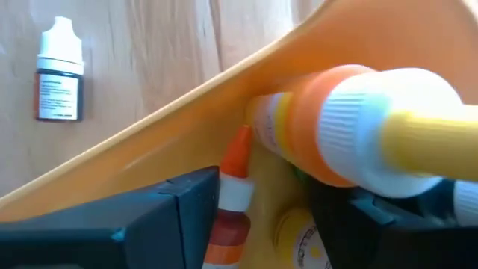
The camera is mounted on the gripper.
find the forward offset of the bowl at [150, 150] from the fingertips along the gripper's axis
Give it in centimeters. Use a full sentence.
The fingertips would draw level with the bowl at [150, 150] after a forward move of 1.4 cm.
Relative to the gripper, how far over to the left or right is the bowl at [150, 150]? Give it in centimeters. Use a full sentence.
The lateral move that lines the hand up with the bowl at [150, 150] is 5.7 cm left.
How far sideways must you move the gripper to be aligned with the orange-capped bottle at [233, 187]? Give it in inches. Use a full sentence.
Measured sideways from the fingers, the position of the orange-capped bottle at [233, 187] is 0.6 in left.
